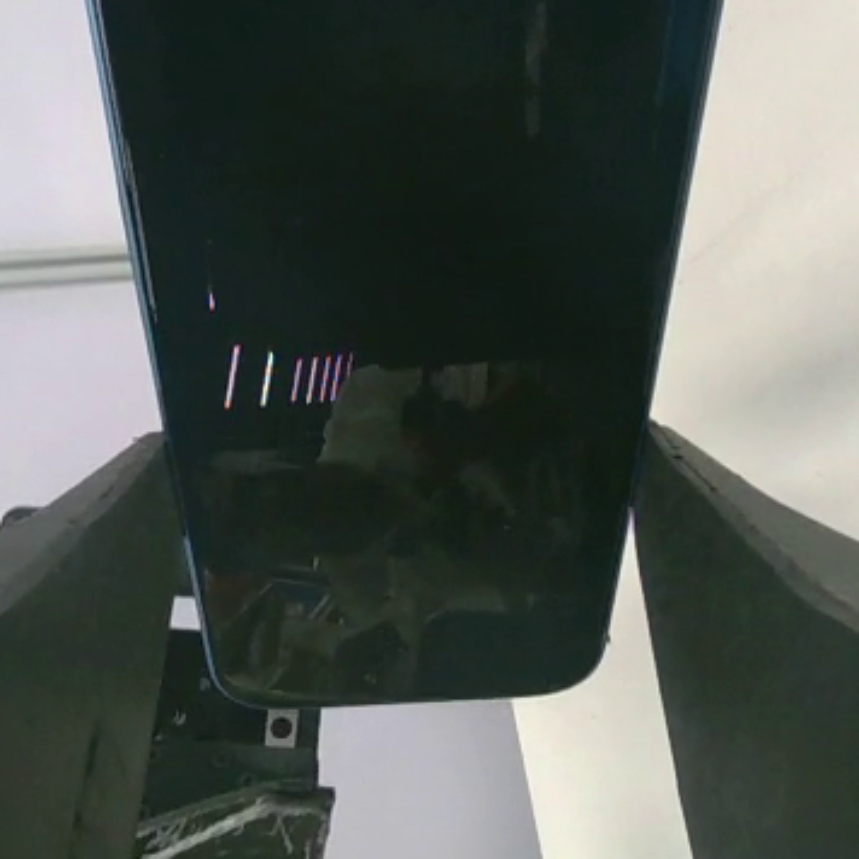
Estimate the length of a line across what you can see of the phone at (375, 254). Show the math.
Real size ≈ 7.1 cm
Edge pixels: (133, 254), (674, 254)
Apparent size = 674 − 133 = 541 px
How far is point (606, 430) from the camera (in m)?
0.139
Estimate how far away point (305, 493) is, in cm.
14.2
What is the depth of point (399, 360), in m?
0.130
